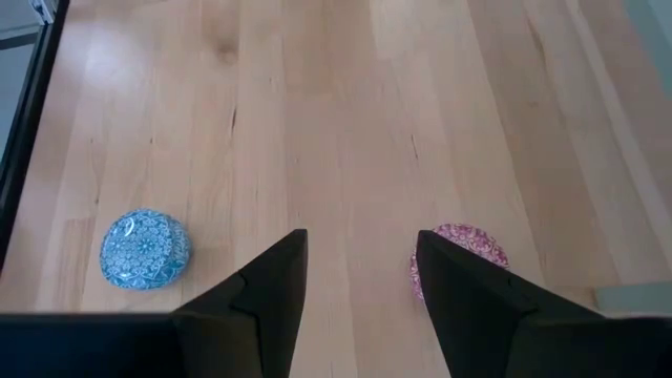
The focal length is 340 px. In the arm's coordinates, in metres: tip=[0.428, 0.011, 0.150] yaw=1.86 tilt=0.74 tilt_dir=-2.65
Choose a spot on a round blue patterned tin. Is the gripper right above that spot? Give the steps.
Round blue patterned tin: at (145, 250)
Going straight down, the gripper lands at: (387, 284)
Gap right in the picture ≈ -0.176 m
Gap up in the picture ≈ 0.024 m
Picture right, in the arm's axes = (cos(yaw), sin(yaw)) = (cos(1.86), sin(1.86)) = (-0.285, 0.958)
Picture up, in the arm's axes = (-sin(yaw), cos(yaw)) = (-0.958, -0.285)
Move = gap right × picture right + gap up × picture up = -0.176 × (-0.285, 0.958) + 0.024 × (-0.958, -0.285) = (0.027, -0.175) m
Target = tip + move = (0.428, 0.011) + (0.027, -0.175) = (0.455, -0.164) m
Length of the move = √(0.027² + (-0.175)²) = 0.177 m
Lined up (within 0.02 m)? 0.177 ≥ 0.02, so no
